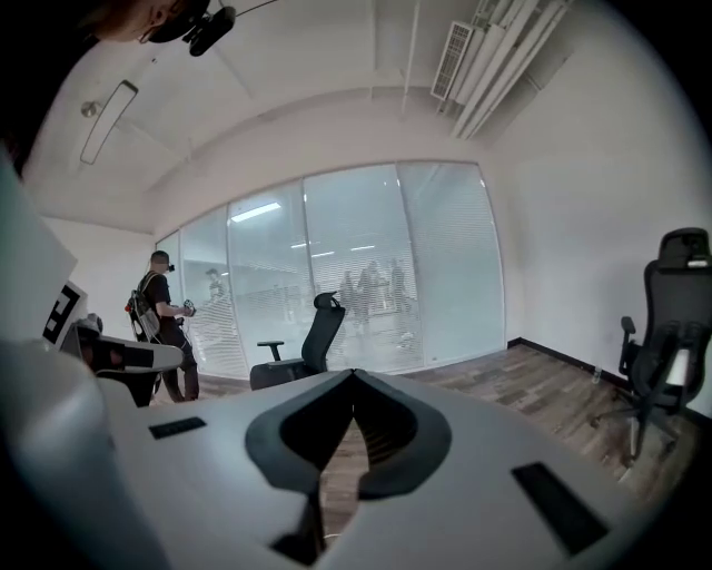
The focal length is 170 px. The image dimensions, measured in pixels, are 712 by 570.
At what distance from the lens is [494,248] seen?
157.4 cm

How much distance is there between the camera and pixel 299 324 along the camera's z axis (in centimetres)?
175.7

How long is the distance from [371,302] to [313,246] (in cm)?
83.7

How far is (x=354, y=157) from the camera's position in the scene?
5.341 ft

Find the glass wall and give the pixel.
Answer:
(367, 267)

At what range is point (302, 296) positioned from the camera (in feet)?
5.721

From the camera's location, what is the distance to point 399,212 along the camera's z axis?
1.642 meters

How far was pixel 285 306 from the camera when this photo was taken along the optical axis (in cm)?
176.1

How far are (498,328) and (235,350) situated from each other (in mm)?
3275

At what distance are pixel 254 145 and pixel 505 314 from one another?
3865 mm

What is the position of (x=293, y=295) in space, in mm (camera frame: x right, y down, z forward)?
(-680, 106, 1751)

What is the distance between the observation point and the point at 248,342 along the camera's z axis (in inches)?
71.43

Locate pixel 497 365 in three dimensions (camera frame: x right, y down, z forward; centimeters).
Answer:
(148.2, 83.7, 135.5)

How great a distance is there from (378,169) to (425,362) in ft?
7.164

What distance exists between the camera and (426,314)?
165.9 cm
